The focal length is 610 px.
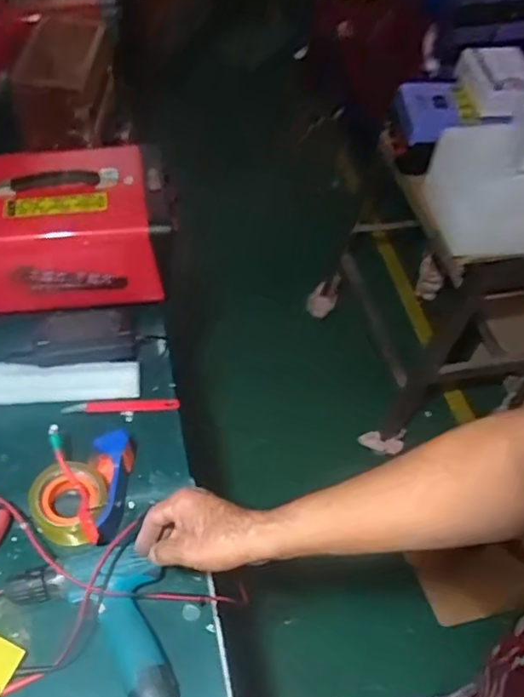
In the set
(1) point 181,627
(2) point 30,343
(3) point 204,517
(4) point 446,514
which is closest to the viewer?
(4) point 446,514

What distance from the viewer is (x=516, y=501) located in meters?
0.433

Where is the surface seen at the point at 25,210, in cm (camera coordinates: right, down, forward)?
(-35.3, -19.4, 91.0)

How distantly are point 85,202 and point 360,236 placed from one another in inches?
51.69

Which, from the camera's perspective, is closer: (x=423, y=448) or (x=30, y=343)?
(x=423, y=448)

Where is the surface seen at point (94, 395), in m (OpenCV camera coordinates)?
(-0.246, 0.071, 0.860)

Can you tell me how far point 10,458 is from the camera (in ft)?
2.665

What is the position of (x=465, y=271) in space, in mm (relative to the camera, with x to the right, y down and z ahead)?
(408, -134, 1477)

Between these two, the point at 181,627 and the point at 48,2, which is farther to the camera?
the point at 48,2

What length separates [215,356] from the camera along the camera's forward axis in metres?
2.398

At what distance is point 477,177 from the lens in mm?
1421

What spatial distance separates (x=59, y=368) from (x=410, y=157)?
1.062 metres

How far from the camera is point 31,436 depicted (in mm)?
827

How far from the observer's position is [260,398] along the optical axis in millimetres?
2496

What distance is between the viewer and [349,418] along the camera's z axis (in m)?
2.582

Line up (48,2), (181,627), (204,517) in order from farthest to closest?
1. (48,2)
2. (181,627)
3. (204,517)

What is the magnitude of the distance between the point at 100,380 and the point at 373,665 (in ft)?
3.348

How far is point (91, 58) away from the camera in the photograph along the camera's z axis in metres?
1.234

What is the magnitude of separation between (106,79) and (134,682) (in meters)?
1.116

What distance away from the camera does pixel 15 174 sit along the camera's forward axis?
0.973 metres

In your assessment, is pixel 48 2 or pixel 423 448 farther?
pixel 48 2

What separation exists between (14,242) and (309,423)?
5.941 ft

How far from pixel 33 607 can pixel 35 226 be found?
54.1cm
